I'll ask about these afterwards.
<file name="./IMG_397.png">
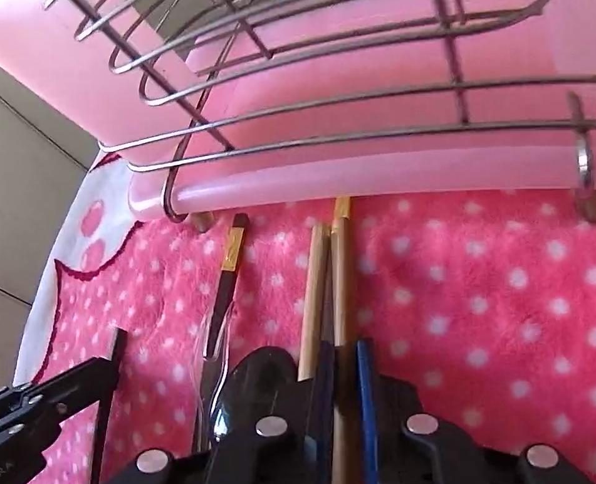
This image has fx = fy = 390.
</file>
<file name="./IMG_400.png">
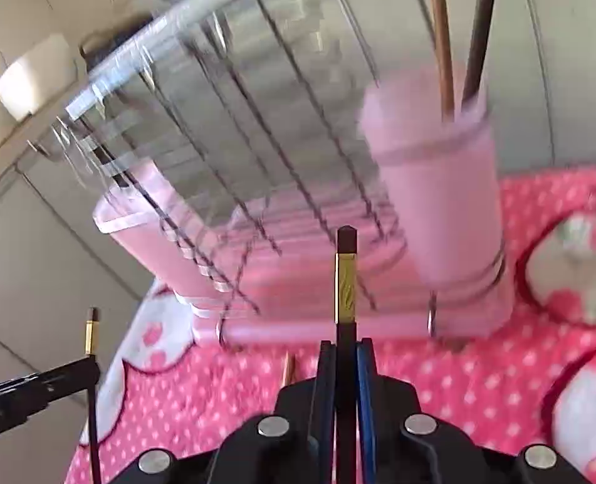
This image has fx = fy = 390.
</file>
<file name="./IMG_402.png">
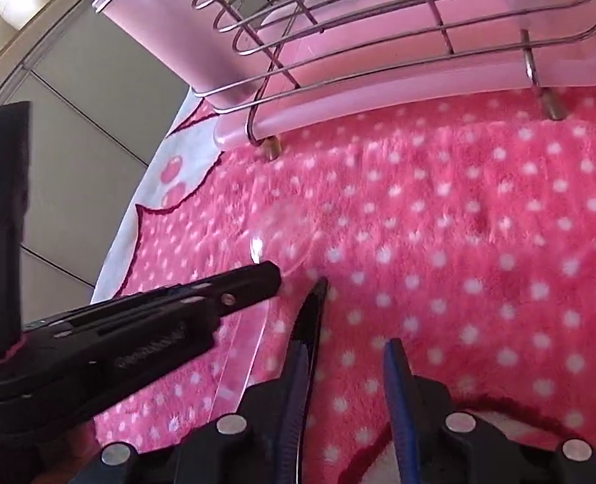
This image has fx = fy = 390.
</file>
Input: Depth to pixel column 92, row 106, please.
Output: 0.849 m
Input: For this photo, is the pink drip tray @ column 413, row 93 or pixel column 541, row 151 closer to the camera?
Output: Pixel column 541, row 151
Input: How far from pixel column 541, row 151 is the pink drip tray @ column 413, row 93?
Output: 0.072 m
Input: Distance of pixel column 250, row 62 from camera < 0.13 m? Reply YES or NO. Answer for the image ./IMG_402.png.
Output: NO
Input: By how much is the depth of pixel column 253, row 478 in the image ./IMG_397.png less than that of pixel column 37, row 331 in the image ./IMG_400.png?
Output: 0.702 m
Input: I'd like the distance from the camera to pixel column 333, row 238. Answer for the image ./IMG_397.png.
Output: 0.155 m
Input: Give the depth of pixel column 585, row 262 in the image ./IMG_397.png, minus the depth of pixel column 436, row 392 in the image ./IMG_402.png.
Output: 0.020 m
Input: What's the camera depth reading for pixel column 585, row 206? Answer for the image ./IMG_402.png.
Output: 0.134 m
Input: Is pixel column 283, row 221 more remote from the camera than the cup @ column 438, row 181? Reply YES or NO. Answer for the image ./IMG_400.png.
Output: YES
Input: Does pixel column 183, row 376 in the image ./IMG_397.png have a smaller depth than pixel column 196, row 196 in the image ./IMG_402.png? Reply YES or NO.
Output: YES
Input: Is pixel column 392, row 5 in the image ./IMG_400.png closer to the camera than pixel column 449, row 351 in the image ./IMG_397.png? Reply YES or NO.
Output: NO
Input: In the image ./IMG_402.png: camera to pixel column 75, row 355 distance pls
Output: 0.092 m
